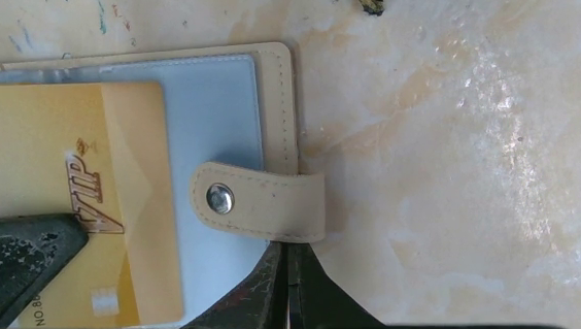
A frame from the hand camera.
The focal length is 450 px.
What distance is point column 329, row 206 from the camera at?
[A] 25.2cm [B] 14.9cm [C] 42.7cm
[B]
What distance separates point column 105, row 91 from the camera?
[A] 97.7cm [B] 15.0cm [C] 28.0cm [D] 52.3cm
[B]
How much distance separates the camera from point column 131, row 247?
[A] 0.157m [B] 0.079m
[A]
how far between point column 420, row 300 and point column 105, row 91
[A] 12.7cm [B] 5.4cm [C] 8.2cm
[A]
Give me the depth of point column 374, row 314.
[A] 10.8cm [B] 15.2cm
[B]
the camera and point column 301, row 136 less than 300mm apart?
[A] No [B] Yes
[B]
